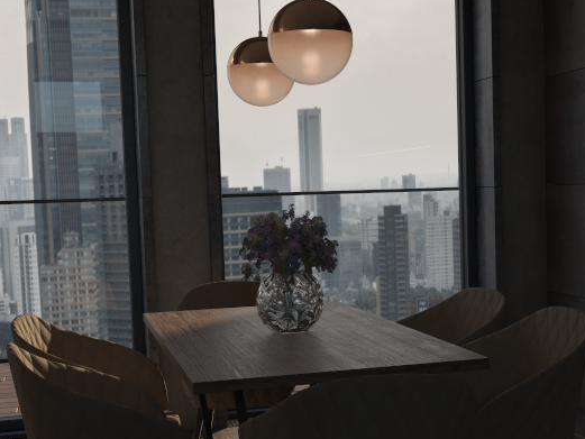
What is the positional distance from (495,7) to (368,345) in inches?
123

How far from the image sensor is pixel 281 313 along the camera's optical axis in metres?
3.07

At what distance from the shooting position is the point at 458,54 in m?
5.69

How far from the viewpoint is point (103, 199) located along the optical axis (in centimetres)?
526

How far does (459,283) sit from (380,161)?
0.86 meters

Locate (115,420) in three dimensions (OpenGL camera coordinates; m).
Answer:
(-0.44, -0.50, -2.47)

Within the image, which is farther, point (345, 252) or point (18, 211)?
point (345, 252)

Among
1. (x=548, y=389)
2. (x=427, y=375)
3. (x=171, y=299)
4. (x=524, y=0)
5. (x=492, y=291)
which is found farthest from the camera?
(x=524, y=0)

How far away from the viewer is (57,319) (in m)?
5.22

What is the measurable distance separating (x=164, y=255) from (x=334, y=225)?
1.01 m

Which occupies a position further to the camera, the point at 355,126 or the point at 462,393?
the point at 355,126

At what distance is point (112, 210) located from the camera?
17.3 ft

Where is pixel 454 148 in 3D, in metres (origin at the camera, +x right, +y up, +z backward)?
(0.93, 0.41, -5.69)

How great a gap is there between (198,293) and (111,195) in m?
1.23

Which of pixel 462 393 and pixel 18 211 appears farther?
pixel 18 211

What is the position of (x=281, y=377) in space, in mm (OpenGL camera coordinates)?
(-27, -388, -2416)

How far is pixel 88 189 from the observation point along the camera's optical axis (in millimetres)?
5244

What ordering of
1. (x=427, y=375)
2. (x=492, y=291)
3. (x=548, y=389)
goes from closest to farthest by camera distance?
1. (x=427, y=375)
2. (x=548, y=389)
3. (x=492, y=291)

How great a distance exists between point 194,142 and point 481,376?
242 centimetres

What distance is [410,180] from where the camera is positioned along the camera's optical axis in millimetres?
5640

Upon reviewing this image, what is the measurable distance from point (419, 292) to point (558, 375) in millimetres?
2978

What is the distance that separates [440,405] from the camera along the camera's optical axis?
6.72 ft

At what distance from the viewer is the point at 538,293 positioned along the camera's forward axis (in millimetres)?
5545
